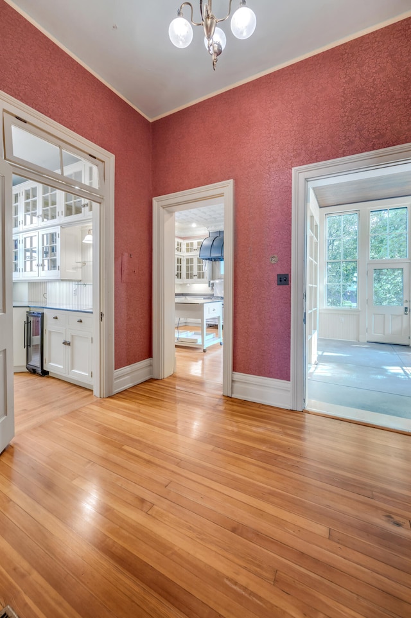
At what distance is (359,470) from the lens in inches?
64.9

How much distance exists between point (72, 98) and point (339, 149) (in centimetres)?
245

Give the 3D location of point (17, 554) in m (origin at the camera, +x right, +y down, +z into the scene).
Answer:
(-0.81, 1.06, 1.11)

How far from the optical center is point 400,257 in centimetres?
555

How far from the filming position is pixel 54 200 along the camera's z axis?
3840 millimetres

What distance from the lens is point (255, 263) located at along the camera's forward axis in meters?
2.63

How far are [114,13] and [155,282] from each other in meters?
2.35

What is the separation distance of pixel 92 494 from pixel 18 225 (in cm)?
467

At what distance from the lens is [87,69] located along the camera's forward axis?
8.06 feet

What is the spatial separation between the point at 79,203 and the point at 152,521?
373 cm

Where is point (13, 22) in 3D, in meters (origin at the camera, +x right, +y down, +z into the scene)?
(-1.44, -2.16, 1.93)

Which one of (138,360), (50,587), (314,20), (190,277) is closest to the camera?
(50,587)

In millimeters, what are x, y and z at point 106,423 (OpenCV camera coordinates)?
(-861, 995, 2234)

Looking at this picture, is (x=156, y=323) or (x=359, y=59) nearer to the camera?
(x=359, y=59)

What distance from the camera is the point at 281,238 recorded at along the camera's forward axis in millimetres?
2498

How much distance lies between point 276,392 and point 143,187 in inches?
111

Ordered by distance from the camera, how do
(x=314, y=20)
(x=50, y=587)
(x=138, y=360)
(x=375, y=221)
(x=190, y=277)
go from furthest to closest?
(x=190, y=277)
(x=375, y=221)
(x=138, y=360)
(x=314, y=20)
(x=50, y=587)

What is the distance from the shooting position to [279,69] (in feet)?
8.06

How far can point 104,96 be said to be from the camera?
8.69 ft

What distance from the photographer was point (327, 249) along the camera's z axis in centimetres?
623

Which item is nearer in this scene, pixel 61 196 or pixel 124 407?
pixel 124 407

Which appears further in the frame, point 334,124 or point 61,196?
point 61,196

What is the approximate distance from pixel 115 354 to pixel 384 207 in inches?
247
